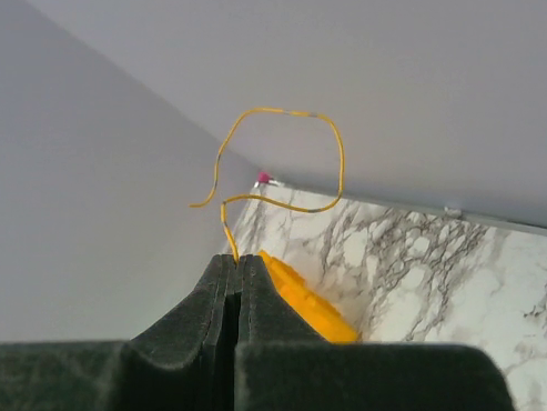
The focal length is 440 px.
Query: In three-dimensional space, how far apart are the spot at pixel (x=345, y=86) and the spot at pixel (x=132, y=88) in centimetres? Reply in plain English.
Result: Best guess: 38.9 cm.
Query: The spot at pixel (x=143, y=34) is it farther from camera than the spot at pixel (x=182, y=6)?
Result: Yes
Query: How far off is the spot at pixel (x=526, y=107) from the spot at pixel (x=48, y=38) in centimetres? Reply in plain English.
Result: The distance is about 59.1 cm.
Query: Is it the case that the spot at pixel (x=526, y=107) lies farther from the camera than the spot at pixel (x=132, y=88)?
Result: No
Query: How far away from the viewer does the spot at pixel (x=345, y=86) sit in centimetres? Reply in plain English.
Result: Maybe 43.7 cm.
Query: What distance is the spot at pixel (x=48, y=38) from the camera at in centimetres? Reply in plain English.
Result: Roughly 59.5 cm from the viewpoint.
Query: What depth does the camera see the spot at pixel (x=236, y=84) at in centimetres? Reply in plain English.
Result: The depth is 54.7 cm.
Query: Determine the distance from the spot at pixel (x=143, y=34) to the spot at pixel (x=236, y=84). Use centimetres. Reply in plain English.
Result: About 13.0 cm.
